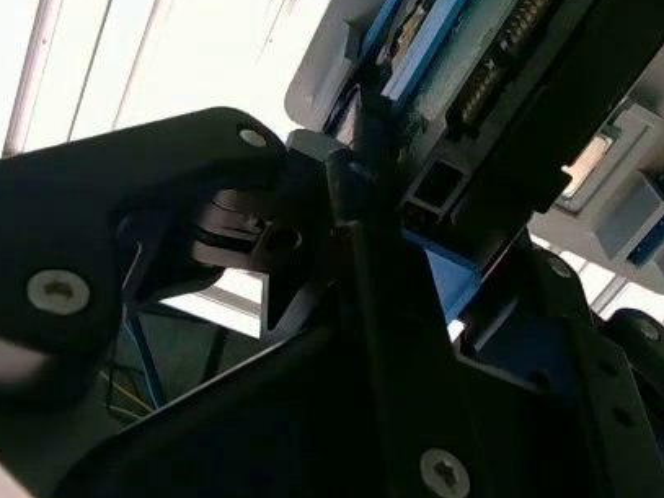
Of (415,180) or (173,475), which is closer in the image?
(173,475)

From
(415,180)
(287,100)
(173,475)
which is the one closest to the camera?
(173,475)

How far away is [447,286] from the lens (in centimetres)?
11.8

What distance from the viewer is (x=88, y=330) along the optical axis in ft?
0.231

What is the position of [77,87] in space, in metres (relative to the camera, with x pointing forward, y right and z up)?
(0.271, -0.106, 0.067)

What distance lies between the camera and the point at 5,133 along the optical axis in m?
0.285

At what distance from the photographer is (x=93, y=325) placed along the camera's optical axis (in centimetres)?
7.1

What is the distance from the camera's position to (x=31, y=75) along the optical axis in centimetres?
26.9

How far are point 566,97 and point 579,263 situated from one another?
0.224m

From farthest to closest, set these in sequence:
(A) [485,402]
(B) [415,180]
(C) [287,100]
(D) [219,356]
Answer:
(D) [219,356]
(C) [287,100]
(B) [415,180]
(A) [485,402]

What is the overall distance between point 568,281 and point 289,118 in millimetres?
166

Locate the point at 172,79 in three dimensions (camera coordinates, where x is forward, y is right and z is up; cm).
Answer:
(26.6, -6.6, 7.0)

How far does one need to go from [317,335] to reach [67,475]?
3.5 centimetres

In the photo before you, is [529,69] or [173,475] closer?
[173,475]

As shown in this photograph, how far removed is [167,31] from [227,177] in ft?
0.573

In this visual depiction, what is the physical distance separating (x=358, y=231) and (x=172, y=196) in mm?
28

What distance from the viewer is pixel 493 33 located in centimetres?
10.2

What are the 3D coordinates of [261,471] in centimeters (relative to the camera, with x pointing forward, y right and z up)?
(7.0, -0.7, -2.3)

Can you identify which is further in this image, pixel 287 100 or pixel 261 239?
pixel 287 100

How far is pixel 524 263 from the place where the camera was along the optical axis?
0.412 ft

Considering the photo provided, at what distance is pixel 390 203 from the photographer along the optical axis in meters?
0.115

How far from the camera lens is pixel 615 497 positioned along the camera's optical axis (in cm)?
7.5
